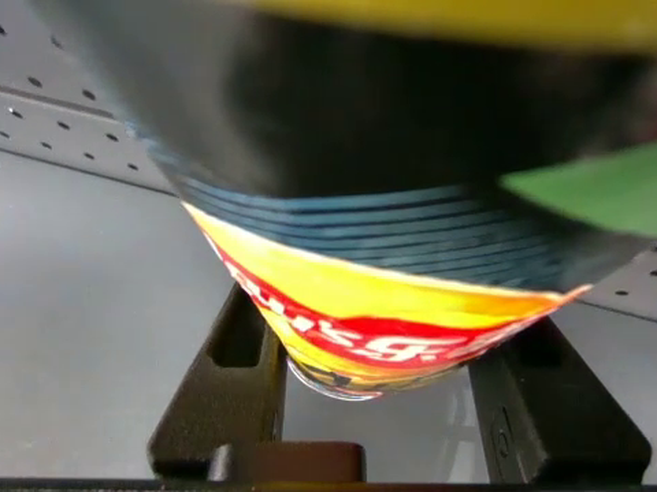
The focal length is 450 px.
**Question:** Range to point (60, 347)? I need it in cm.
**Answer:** About 21.6 centimeters from the camera.

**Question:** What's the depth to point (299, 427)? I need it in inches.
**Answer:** Close to 7.9 inches.

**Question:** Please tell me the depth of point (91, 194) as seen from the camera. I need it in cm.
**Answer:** Looks like 25.1 centimeters.

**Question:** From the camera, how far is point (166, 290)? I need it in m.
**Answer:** Depth: 0.232 meters.

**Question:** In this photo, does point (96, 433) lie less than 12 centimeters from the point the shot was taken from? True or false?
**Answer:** false

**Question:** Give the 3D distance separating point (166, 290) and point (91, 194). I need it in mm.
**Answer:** Best guess: 73 millimeters.

